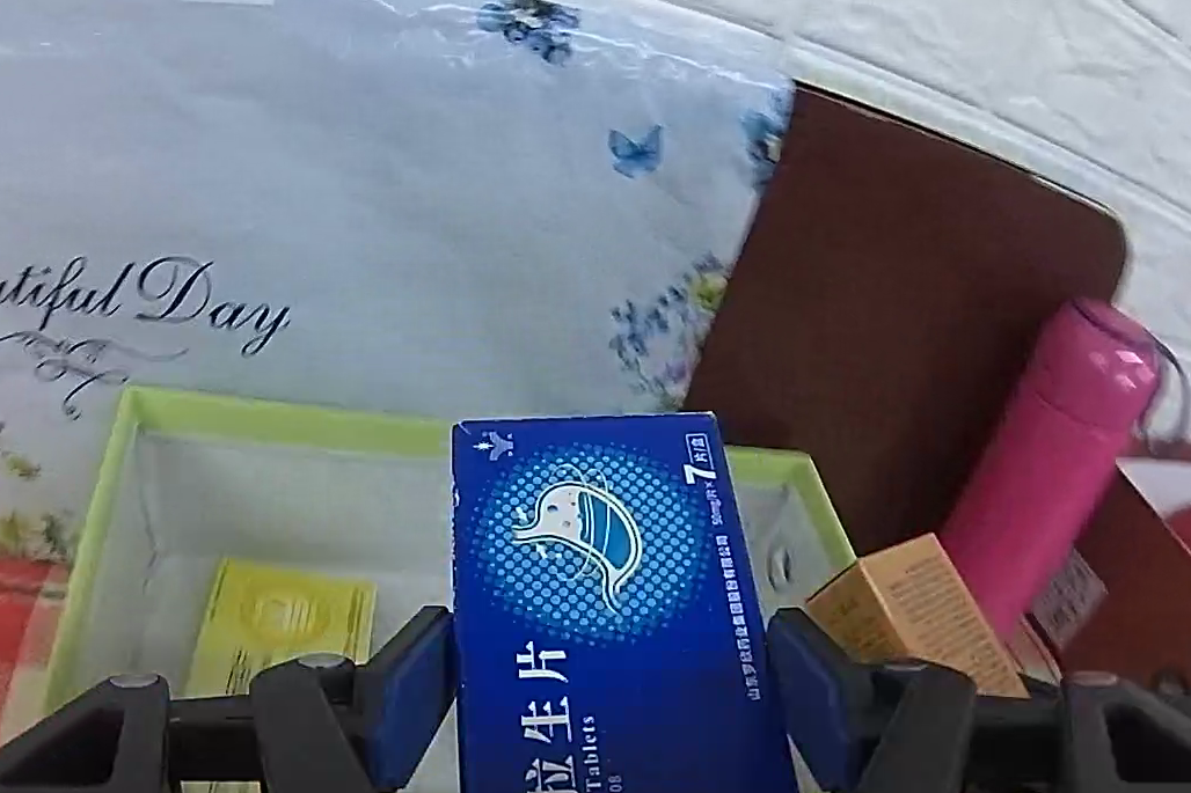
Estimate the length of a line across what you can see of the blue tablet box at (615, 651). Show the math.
Physical size ≈ 5.1 cm
Opposite edges: (459, 657), (762, 647)
Apparent size = √((762 − 459)² + (657 − 647)²) = 303 px
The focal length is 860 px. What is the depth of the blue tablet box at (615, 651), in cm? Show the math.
Distance = focal length × physical size / apparent size = 860 × 5.1 / 303 = 14.5 cm
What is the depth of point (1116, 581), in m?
0.407
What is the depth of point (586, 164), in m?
0.273
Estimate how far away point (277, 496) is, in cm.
31.6
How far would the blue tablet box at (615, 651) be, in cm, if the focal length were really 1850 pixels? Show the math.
Distance = focal length × physical size / apparent size = 1850 × 5.1 / 303 = 31.1 cm
